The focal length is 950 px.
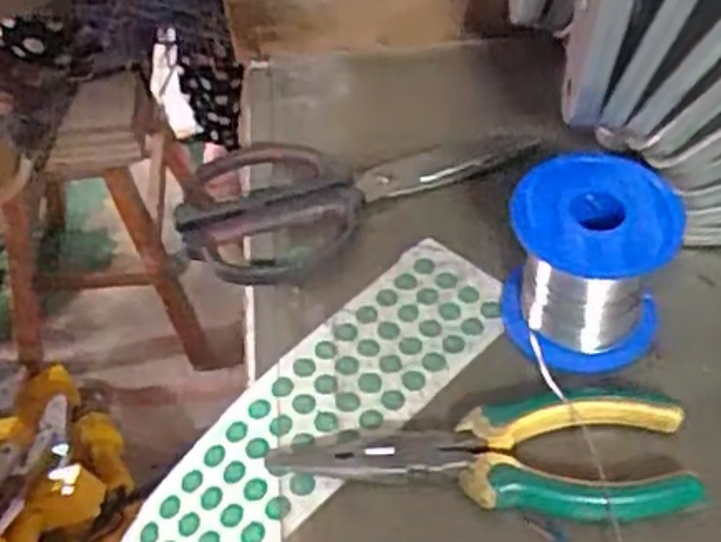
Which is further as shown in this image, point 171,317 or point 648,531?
point 171,317

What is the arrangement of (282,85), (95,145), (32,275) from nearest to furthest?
(282,85)
(95,145)
(32,275)

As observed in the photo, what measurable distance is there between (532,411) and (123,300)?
1288 mm

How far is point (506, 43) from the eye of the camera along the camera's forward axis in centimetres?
54.0

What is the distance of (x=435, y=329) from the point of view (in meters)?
0.41

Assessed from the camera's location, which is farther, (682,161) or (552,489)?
(682,161)

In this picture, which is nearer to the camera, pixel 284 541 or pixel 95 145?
pixel 284 541

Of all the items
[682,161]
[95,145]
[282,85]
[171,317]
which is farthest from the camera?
[171,317]

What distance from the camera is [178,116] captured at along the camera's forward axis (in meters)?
1.51

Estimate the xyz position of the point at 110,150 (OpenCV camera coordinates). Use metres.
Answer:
(-0.283, -0.137, 1.077)

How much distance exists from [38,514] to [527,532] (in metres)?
0.91

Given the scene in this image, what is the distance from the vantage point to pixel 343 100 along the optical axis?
533 millimetres

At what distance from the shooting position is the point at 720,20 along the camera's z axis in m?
0.33

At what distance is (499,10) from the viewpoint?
527 mm

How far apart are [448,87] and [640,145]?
0.581ft

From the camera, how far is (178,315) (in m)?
1.53

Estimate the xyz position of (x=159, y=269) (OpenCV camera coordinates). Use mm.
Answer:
(-277, -2, 1316)

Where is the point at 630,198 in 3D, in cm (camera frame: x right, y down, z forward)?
(10.4, -2.8, 36.3)

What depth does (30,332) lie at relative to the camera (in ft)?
4.78

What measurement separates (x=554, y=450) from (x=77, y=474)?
877 mm

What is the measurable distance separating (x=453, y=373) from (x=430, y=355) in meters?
0.01

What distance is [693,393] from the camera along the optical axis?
1.234 feet

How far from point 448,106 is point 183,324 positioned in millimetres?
1048
